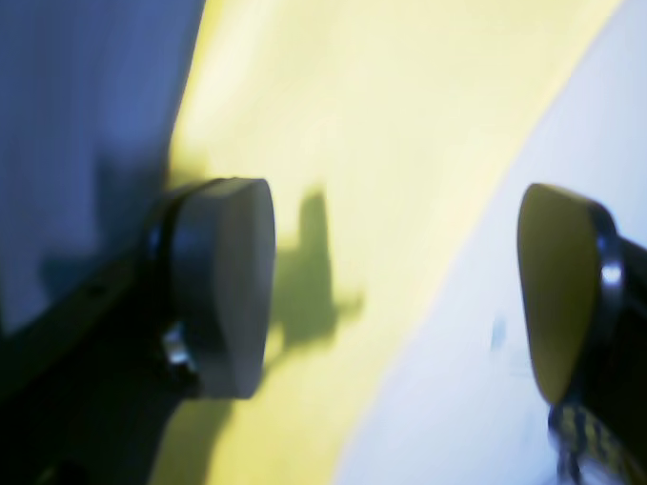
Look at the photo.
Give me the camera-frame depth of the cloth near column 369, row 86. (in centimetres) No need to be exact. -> 29 centimeters
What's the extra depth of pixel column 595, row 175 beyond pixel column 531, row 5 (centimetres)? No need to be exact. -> 10 centimeters
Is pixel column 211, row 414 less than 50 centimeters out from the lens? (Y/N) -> Y
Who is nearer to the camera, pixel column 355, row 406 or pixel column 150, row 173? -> pixel column 150, row 173
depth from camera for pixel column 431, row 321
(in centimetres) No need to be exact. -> 38 centimeters
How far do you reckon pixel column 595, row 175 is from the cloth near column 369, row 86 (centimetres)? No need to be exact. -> 24 centimeters
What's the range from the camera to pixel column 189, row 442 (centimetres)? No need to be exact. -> 31 centimeters
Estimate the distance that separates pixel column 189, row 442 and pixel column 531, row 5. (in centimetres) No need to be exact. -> 34 centimeters
